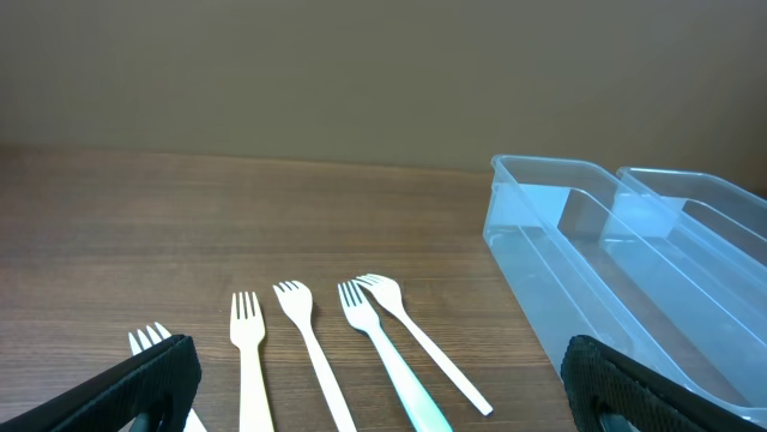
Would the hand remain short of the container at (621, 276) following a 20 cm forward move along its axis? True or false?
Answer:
True.
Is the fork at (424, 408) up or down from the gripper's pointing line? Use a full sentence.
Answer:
In gripper coordinates, pointing straight at the fork at (424, 408) requires the gripper to move down.
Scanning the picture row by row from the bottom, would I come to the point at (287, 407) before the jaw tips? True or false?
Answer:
True.
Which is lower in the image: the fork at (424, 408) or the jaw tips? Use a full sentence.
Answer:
The fork at (424, 408) is lower in the image.
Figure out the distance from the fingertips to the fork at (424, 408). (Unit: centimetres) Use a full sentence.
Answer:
The straight-line distance between the gripper tips and the fork at (424, 408) is 19.5 cm.
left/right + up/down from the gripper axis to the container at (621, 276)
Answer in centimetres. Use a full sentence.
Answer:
To line the gripper up with the container at (621, 276) in its own frame, it should move 26.7 cm right and 17.9 cm down.
